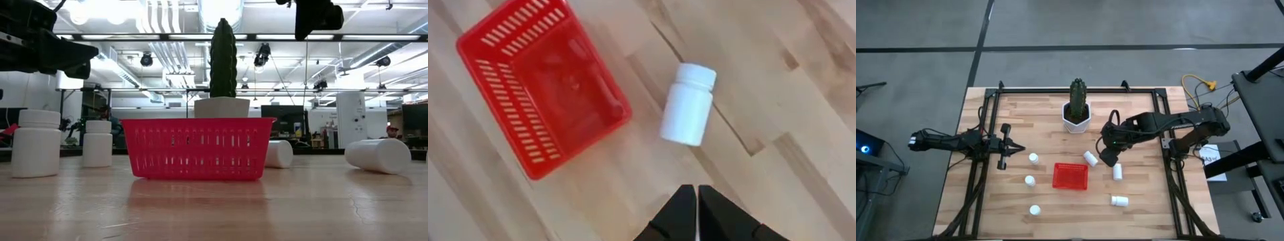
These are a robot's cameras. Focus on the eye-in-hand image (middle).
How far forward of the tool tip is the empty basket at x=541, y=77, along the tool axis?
9.6 inches
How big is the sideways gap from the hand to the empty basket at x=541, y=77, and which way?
left: 6.1 inches
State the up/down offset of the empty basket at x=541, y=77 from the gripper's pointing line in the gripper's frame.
up: 0.4 inches
